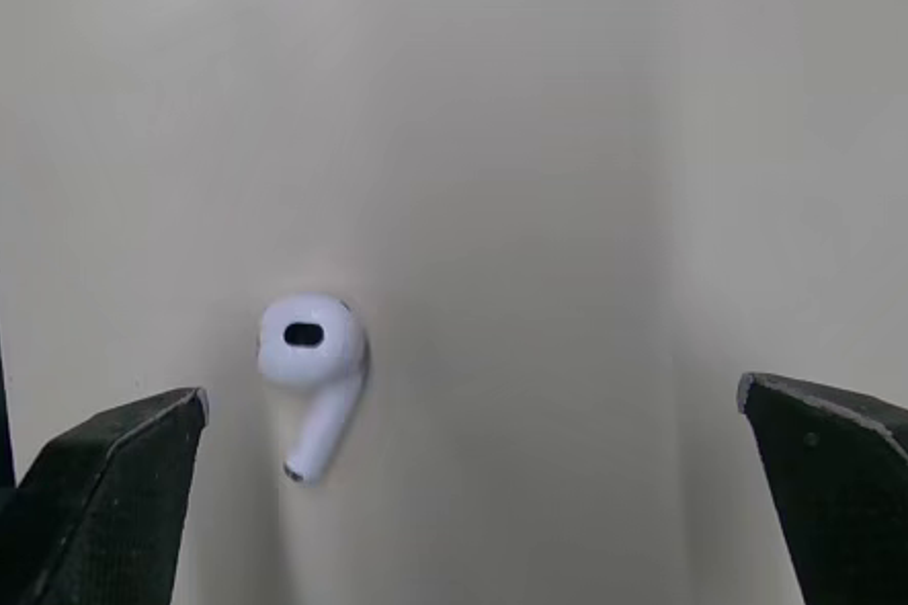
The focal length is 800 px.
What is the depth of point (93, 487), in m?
0.070
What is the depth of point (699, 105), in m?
0.134
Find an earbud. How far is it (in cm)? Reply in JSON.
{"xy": [312, 335], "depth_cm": 13.2}
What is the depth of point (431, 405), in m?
0.137
